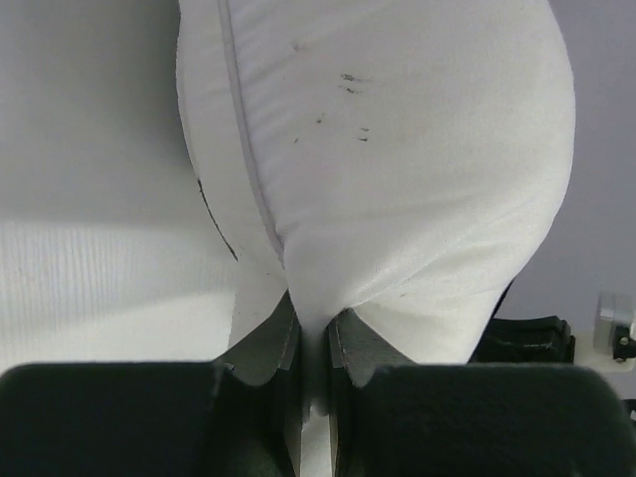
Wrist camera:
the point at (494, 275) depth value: 0.144 meters
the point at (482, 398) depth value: 0.031 meters
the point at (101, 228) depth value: 0.275 meters
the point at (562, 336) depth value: 0.361 meters
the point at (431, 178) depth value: 0.119 meters
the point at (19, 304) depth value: 0.254 meters
